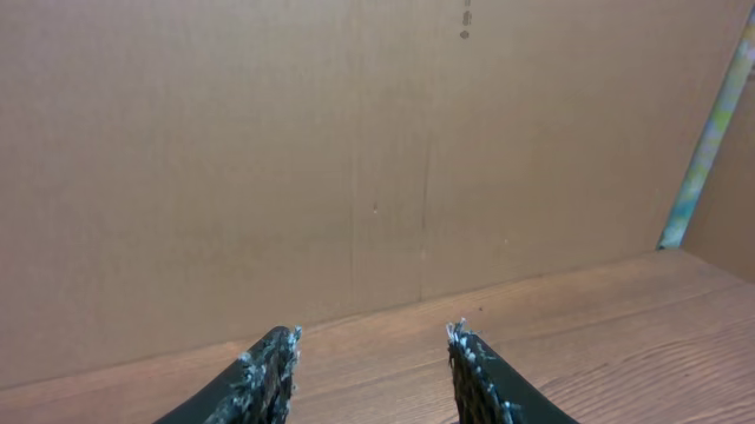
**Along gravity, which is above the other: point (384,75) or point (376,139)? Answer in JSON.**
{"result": "point (384,75)"}

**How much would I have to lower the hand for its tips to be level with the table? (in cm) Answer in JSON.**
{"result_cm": 44.5}

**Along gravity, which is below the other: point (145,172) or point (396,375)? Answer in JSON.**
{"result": "point (396,375)"}

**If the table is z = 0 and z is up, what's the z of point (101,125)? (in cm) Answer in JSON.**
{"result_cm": 40.4}

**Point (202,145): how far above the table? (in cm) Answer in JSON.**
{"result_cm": 36.4}

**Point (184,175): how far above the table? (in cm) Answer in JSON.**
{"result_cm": 32.2}

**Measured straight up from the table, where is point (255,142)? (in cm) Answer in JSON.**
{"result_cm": 36.2}

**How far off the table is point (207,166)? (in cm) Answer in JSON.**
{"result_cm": 33.2}

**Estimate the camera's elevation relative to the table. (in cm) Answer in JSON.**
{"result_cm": 51.6}

